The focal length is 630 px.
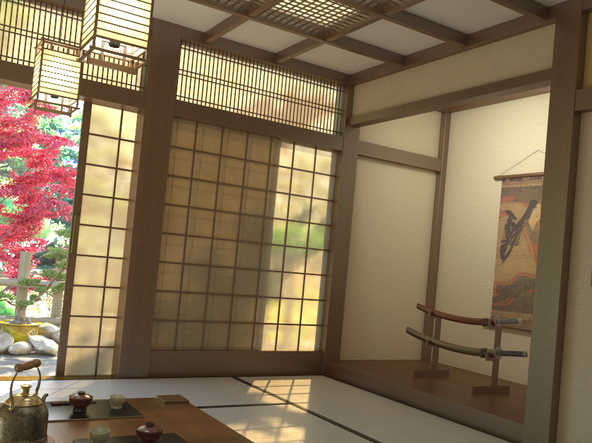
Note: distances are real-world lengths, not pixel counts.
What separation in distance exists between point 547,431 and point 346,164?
10.4ft

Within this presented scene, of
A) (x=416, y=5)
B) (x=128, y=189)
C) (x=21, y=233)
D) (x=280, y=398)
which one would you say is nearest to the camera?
(x=416, y=5)

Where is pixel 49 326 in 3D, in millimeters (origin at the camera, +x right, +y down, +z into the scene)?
(-2767, 1175, 6918)

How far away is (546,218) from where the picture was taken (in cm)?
423

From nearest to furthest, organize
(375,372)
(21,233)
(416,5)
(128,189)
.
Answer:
(416,5) → (128,189) → (375,372) → (21,233)

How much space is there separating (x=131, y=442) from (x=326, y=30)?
12.4 ft

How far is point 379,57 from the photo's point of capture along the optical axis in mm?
5481

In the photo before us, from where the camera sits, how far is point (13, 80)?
4.64 metres

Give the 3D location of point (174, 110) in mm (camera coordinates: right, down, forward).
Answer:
(-1028, -943, 5316)

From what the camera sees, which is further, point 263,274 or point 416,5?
point 263,274

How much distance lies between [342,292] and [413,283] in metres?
1.02

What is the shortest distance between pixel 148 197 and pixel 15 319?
2.69 meters

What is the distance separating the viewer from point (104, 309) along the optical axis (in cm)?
518

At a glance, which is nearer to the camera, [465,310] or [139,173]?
[139,173]

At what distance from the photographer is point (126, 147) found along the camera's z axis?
5.29 m

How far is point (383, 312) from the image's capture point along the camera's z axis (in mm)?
6630

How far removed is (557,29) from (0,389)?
4561 mm

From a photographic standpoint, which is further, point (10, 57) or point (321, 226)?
point (321, 226)

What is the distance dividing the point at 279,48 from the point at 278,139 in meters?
0.83

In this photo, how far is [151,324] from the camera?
518 cm

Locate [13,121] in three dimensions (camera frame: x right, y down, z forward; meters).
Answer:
(-3.16, -1.12, 6.94)

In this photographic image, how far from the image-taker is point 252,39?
5.54m

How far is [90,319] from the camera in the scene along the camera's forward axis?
5.11m
